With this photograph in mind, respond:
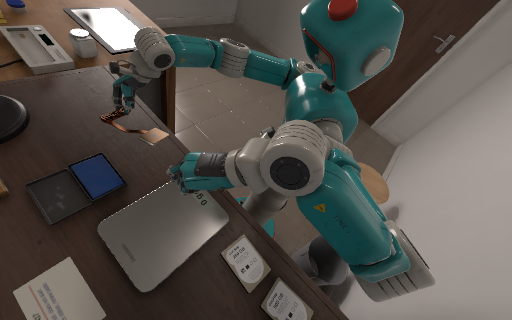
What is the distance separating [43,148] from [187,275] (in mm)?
440

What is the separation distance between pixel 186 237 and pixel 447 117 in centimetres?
246.8

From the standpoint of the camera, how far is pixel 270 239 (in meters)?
0.514

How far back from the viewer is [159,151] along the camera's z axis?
56.2 cm

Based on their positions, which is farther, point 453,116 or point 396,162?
point 396,162

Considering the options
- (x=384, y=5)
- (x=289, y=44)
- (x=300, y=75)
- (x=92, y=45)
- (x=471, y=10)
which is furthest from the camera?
(x=289, y=44)

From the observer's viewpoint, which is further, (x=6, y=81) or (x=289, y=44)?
(x=289, y=44)

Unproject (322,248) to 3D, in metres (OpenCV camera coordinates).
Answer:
(0.403, 0.536, 1.243)

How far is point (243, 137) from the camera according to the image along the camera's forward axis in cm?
179.5

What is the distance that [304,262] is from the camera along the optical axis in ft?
3.580

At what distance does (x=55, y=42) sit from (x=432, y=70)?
2748mm

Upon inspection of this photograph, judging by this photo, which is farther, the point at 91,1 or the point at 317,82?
the point at 91,1

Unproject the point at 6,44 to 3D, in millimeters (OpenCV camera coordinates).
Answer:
(-792, -367, 652)

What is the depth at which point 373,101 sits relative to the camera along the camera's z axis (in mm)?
2449

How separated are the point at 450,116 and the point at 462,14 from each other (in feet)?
2.746

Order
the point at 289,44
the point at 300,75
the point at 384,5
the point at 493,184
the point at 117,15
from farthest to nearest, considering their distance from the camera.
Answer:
the point at 289,44 → the point at 117,15 → the point at 493,184 → the point at 300,75 → the point at 384,5

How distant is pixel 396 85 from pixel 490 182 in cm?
176.3

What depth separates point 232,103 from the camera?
79.71 inches

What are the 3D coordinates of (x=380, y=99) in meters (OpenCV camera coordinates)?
(1.450, -0.705, 2.392)

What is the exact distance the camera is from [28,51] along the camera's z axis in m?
0.645

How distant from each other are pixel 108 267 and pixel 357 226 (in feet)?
1.441

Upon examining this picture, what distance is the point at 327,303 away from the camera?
18.39 inches

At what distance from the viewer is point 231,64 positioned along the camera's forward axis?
1.728 feet
